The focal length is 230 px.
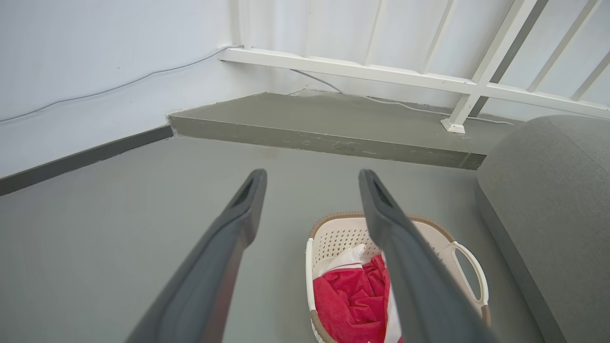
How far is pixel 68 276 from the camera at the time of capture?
43.0cm

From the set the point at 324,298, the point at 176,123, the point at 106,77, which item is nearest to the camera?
the point at 324,298

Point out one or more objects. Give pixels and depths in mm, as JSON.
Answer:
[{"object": "basket", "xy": [341, 233], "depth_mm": 469}]

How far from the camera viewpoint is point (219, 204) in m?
0.60

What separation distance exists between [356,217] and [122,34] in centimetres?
69.0

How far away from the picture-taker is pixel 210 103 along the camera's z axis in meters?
0.81

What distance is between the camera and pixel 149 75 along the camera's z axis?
629mm

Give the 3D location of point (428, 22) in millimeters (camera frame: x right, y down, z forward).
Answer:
(467, -529, 852)

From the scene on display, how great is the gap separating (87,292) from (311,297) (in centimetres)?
43.7

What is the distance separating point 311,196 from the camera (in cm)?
65.0

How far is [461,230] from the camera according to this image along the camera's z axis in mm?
612

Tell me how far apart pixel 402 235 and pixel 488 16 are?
114.0 cm

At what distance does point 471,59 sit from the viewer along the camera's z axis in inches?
36.48

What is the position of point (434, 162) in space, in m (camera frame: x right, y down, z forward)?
(0.451, -0.004, 0.798)

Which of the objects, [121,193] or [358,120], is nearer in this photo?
[121,193]

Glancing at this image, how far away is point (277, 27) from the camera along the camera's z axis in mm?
797

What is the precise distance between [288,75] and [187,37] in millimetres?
410
